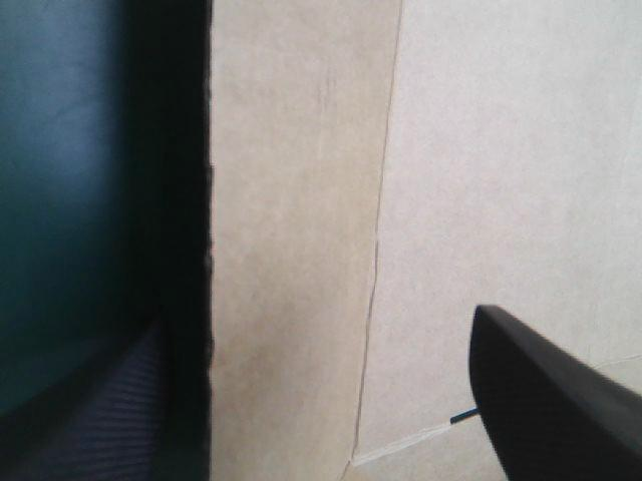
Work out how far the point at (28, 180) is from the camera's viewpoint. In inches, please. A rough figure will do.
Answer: approximately 5 inches
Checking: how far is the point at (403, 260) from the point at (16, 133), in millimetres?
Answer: approximately 135 millimetres
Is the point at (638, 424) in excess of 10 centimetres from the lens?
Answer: no
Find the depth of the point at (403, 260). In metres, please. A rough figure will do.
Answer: approximately 0.19 metres
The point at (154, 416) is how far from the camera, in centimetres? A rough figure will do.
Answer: approximately 11 centimetres
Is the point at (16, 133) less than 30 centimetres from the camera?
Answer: yes
